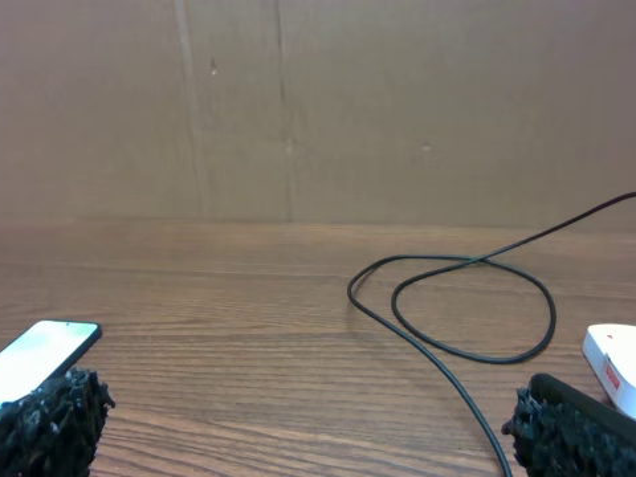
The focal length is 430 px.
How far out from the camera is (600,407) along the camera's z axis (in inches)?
2.97

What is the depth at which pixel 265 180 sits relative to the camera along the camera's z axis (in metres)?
0.637

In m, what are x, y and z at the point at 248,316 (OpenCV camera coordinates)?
(-0.071, 0.079, 0.440)

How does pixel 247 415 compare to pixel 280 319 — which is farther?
pixel 280 319

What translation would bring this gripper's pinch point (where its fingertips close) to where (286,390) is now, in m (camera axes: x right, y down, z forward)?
(-0.025, 0.087, 0.249)

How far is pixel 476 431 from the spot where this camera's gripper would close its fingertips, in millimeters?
253

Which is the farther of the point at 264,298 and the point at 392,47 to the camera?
the point at 392,47

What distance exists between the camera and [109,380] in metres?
0.364

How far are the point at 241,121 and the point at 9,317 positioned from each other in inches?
14.52

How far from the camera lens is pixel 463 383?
0.341 metres

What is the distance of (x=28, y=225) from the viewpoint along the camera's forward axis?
70.6 cm

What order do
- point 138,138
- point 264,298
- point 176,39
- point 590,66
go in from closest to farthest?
point 264,298, point 590,66, point 176,39, point 138,138

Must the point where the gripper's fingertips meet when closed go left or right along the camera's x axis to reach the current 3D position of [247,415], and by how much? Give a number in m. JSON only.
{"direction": "left", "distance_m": 0.053}

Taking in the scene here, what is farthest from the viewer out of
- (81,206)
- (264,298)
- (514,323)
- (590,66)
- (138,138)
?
(81,206)

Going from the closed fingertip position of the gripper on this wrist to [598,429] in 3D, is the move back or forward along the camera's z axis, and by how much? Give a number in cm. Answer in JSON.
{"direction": "back", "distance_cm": 2.3}

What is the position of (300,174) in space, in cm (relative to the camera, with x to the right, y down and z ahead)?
(-2.6, -9.3, 62.4)

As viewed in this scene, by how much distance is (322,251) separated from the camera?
22.06 inches

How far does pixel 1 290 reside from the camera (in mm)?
514

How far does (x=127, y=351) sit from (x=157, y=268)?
0.538 feet

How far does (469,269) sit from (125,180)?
1.752 ft

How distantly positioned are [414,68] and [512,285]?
0.290 m

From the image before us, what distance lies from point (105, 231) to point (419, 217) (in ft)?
1.567

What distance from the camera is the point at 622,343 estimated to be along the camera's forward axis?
0.322 metres

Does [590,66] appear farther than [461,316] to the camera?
Yes

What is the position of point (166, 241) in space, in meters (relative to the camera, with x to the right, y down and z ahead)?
(-0.217, 0.005, 0.615)

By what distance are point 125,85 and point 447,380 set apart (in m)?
0.581

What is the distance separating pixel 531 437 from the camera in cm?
9.3
